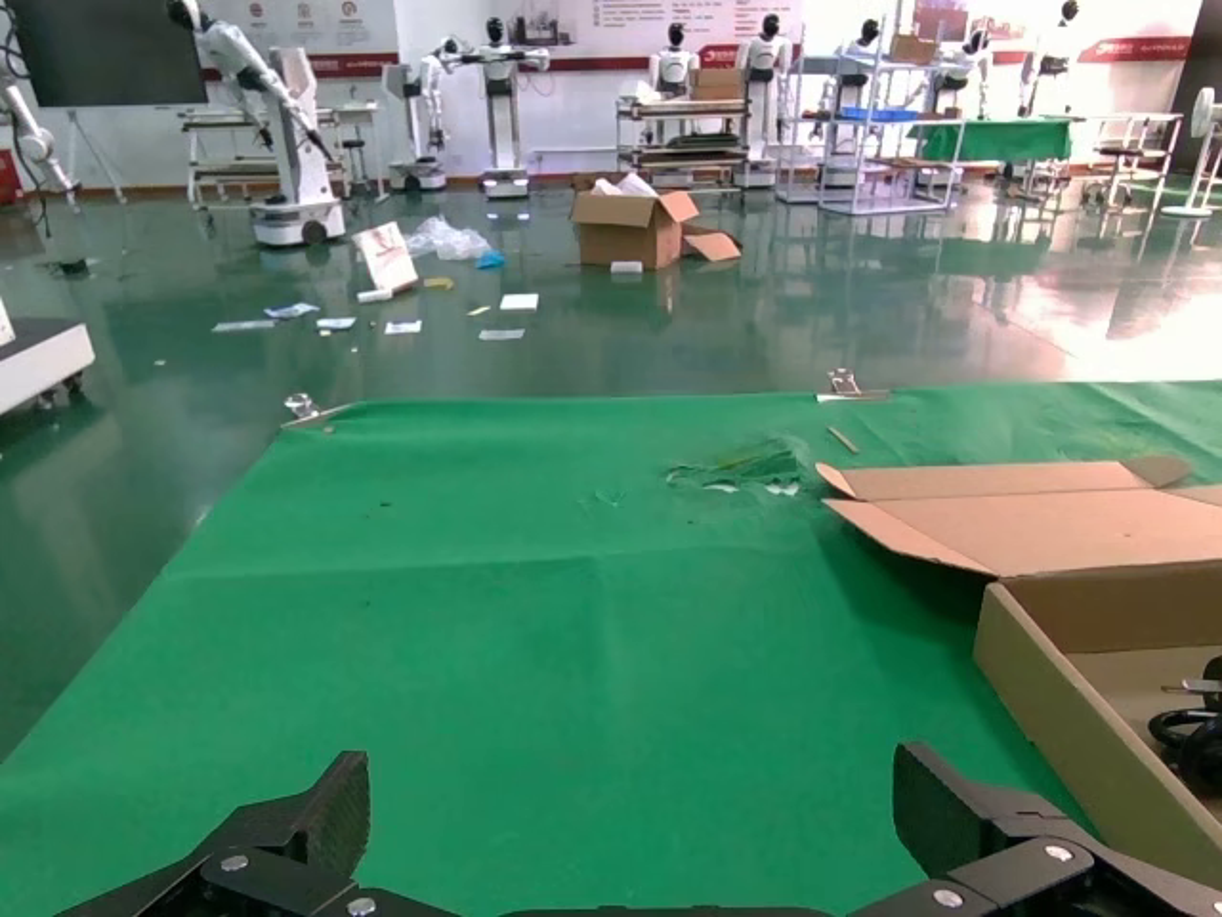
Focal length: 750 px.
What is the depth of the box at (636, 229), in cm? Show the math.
Real size ≈ 54.9 cm
Edge pixels: (579, 231), (680, 229)
Apparent size = √((680 - 579)² + (231 - 229)²) = 101 px
Distance from the camera = focal length · real size / apparent size = 750 · 54.9 / 101 = 407.7 cm
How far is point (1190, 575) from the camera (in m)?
0.422
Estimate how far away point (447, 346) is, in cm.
316.8
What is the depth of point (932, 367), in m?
2.808
